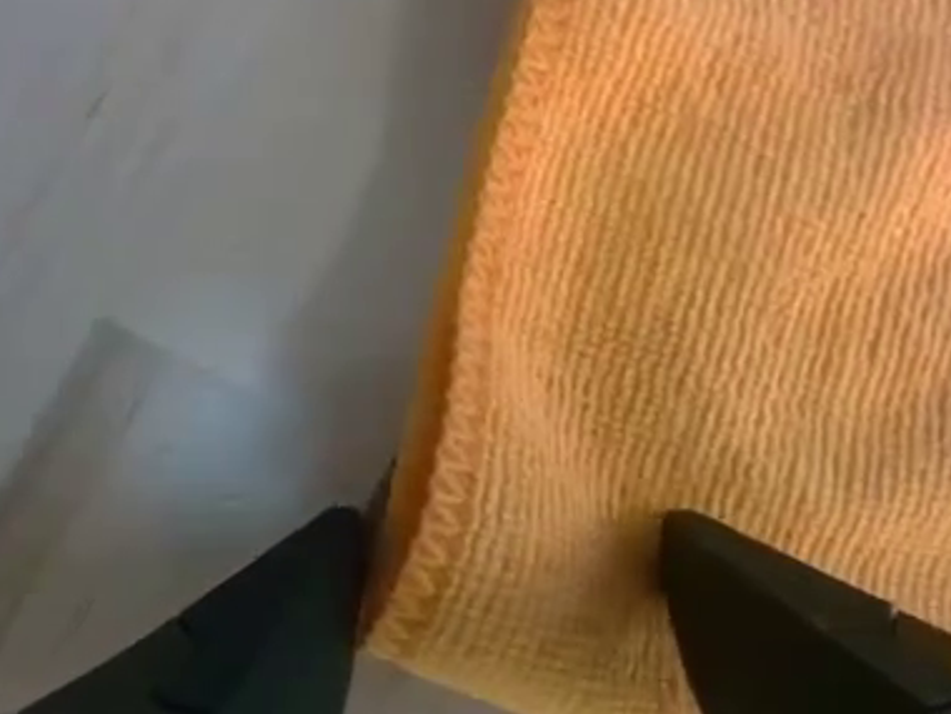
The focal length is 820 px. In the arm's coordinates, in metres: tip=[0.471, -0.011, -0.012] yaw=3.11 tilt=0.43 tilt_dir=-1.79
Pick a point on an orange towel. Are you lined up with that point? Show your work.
Orange towel: pixel (849, 296)
Spot straight below the gripper: (533, 549)
Gap right in the picture ≈ 0.041 m
Gap up in the picture ≈ 0.033 m
Picture right, in the arm's axes = (cos(yaw), sin(yaw)) = (cos(3.11), sin(3.11)) = (-1.000, 0.032)
Picture up, in the arm's axes = (-sin(yaw), cos(yaw)) = (-0.032, -1.000)
Move = gap right * picture right + gap up * picture up = 0.041 * (-1.000, 0.032) + 0.033 * (-0.032, -1.000) = (-0.042, -0.032) m
New position = tip + move = (0.471, -0.011) + (-0.042, -0.032) = (0.429, -0.043) m
Distance to move = sqrt((-0.042)^2 + (-0.032)^2) = 0.053 m
Lined up (within 0.02 m)? 0.053 >= 0.02, so no
